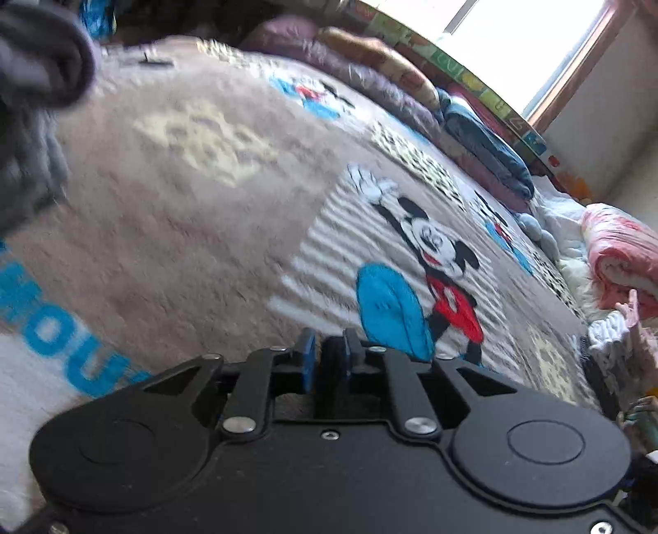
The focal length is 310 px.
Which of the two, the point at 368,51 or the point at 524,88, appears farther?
the point at 524,88

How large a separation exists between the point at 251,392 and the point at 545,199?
5.377ft

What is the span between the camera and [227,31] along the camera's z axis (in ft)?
3.65

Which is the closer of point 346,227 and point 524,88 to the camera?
point 346,227

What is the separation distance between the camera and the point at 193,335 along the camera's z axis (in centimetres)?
14.6

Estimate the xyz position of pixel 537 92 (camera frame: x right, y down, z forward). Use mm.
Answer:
(1215, -1009, 1277)

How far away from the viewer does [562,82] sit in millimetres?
1111

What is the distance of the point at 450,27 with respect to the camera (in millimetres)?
1161

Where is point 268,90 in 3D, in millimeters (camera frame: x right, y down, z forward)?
(-112, -321, 494)

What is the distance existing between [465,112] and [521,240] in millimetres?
574

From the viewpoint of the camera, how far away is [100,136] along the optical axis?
196 millimetres

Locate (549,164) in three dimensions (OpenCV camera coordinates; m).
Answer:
(1.258, -0.577, 1.364)

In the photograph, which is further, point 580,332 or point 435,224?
point 580,332

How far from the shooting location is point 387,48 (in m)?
1.07

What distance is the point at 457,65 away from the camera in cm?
119.4

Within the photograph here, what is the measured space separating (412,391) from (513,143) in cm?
175.7

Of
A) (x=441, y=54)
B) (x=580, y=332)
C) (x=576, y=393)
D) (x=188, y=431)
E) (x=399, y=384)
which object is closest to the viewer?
(x=188, y=431)

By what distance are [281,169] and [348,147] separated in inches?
8.28

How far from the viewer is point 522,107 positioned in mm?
1362

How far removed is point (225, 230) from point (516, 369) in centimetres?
34.0

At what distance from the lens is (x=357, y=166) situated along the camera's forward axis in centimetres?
44.5

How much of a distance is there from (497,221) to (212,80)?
787mm

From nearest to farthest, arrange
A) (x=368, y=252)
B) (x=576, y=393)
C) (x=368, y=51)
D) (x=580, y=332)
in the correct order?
(x=368, y=252), (x=576, y=393), (x=580, y=332), (x=368, y=51)
